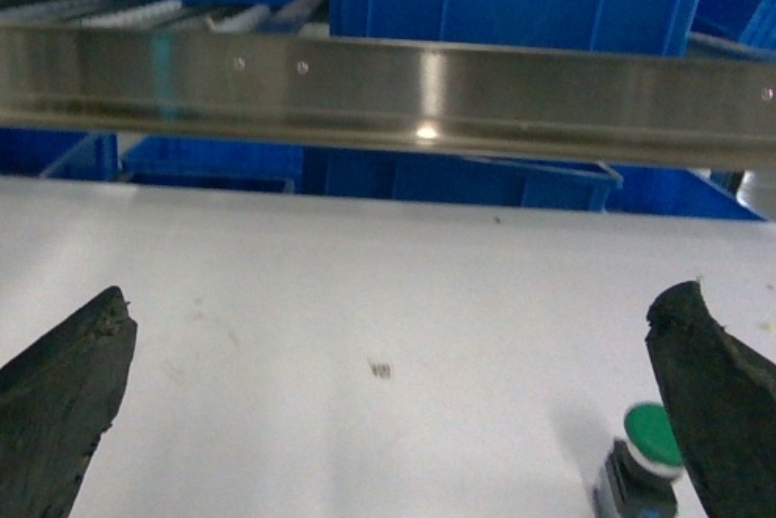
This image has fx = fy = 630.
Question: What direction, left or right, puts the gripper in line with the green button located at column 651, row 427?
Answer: right

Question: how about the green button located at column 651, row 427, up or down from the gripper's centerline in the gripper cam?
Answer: down

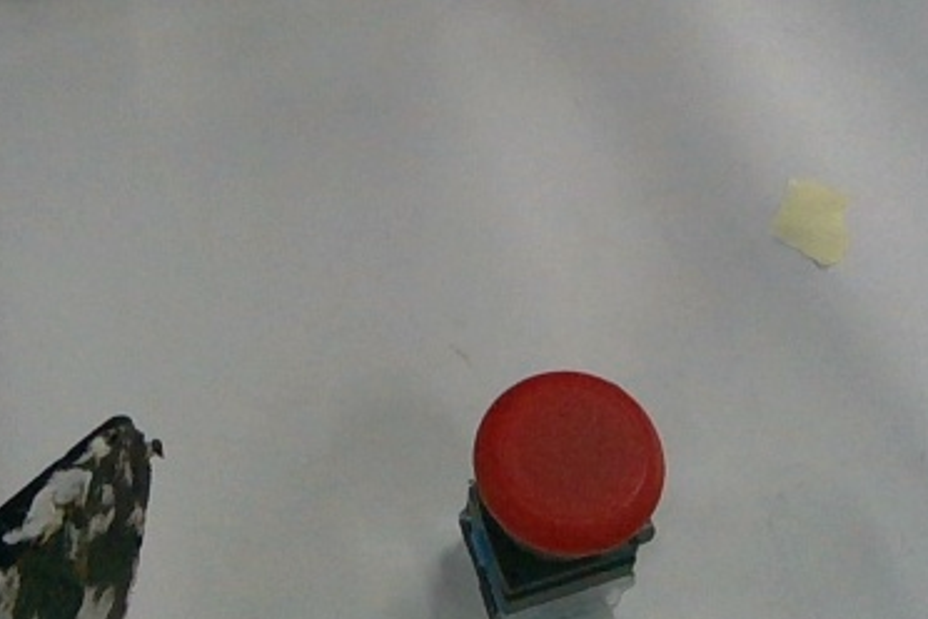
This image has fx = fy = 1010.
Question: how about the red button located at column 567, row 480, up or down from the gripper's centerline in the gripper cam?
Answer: down

